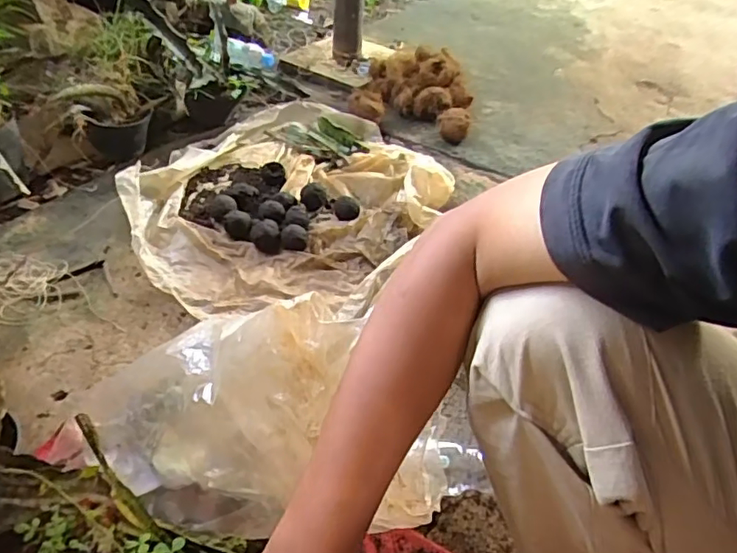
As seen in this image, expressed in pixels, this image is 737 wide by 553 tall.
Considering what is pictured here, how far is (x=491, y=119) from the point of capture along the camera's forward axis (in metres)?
1.473

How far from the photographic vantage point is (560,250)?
293mm

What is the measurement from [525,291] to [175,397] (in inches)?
20.30

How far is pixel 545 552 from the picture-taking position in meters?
0.366

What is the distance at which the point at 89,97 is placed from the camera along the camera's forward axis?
1.163 metres

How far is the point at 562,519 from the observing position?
0.355 m

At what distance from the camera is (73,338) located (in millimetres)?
858

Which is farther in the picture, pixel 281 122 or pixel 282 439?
pixel 281 122

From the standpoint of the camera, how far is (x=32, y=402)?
2.516 ft

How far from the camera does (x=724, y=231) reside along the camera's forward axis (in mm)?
238

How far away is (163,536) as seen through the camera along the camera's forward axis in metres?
0.622

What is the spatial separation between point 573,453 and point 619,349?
71mm

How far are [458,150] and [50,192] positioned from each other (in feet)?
2.928

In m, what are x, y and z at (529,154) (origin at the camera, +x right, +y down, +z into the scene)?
(0.382, -0.289, 1.337)

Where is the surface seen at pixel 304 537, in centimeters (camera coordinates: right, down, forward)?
(-3.7, 14.9, 32.1)

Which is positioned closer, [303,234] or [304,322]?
[304,322]

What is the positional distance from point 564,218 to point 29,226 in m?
1.054

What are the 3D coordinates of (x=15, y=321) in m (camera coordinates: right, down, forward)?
(-0.552, 0.070, 0.882)

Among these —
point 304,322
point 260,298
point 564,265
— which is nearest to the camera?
point 564,265

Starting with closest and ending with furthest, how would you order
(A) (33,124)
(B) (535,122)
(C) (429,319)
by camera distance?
(C) (429,319)
(A) (33,124)
(B) (535,122)

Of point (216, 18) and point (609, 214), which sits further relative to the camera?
point (216, 18)

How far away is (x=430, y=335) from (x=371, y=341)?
3.8 centimetres

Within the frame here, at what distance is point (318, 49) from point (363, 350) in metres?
1.589
